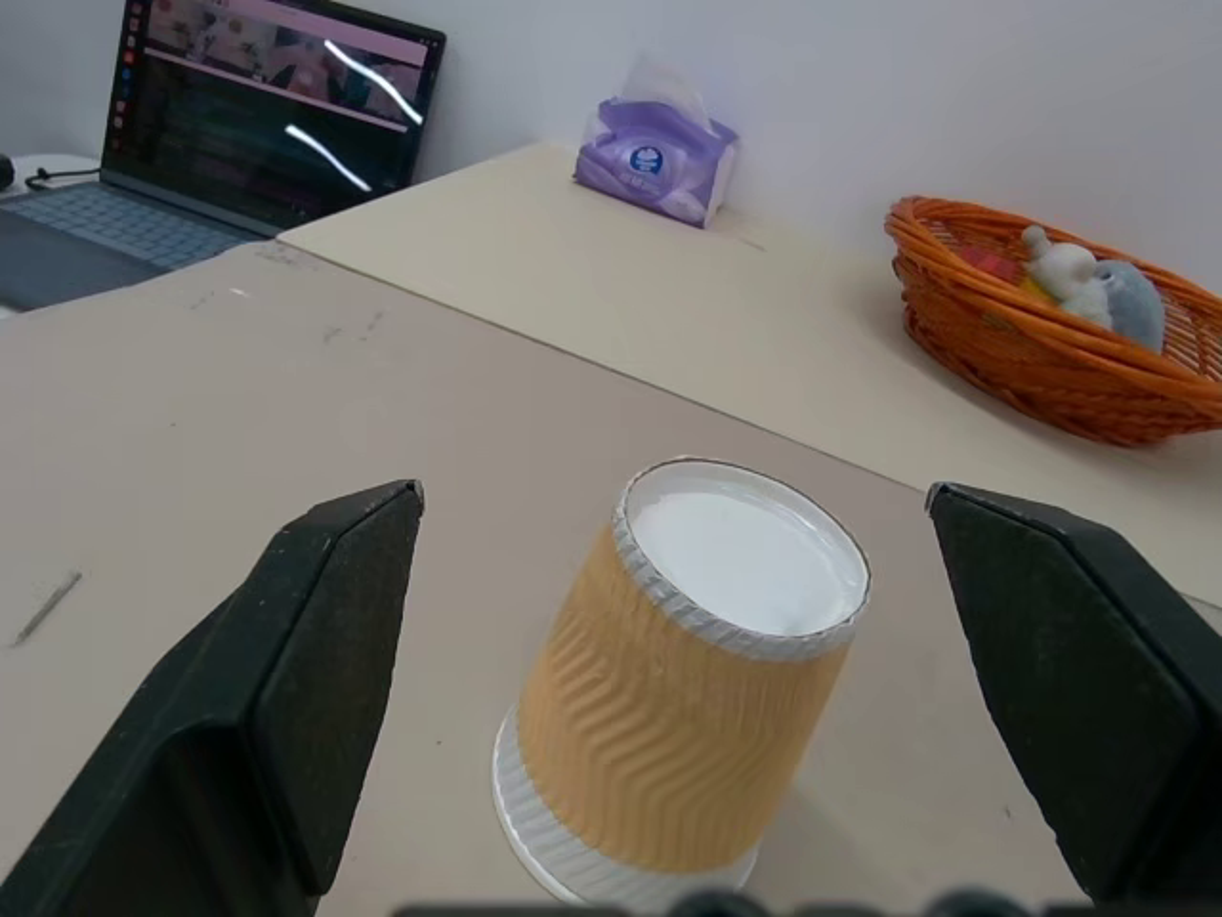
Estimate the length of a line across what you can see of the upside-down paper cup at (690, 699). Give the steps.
Real span ≈ 6.1 cm
Opposite edges: (549, 634), (802, 751)
Span in pixels = √((802 − 549)² + (751 − 634)²) = 279 px
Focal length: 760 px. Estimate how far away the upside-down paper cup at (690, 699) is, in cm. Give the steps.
Distance = focal length × real span ÷ span in pixels = 760 × 6.1 ÷ 279 = 16.6 cm
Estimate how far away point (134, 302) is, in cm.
30.8
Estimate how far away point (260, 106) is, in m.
0.749
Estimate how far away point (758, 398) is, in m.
0.399
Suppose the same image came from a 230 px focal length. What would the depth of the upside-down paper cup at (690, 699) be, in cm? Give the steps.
Distance = focal length × real span ÷ span in pixels = 230 × 6.1 ÷ 279 = 5.0 cm
